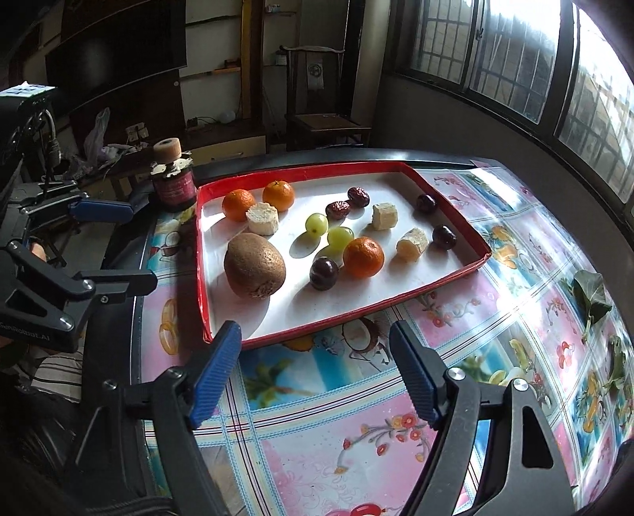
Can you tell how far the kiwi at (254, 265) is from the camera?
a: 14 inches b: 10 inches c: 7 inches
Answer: c: 7 inches
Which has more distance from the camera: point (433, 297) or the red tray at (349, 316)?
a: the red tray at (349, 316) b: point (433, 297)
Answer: b: point (433, 297)
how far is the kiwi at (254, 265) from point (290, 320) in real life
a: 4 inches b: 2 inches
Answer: b: 2 inches
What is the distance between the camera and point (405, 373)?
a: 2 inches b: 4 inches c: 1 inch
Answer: b: 4 inches
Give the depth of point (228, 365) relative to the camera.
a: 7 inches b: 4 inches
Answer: b: 4 inches
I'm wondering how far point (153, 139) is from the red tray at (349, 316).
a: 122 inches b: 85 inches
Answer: b: 85 inches
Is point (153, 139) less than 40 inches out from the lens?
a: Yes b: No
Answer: b: No
